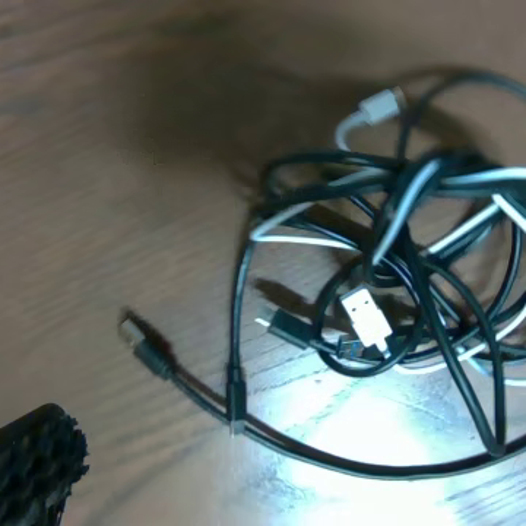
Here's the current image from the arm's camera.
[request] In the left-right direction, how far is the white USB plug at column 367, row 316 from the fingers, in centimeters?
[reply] 2.6 centimeters to the right
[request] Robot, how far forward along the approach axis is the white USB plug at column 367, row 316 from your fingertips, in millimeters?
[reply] Roughly 101 millimeters
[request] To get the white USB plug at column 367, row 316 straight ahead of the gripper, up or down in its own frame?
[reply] Down
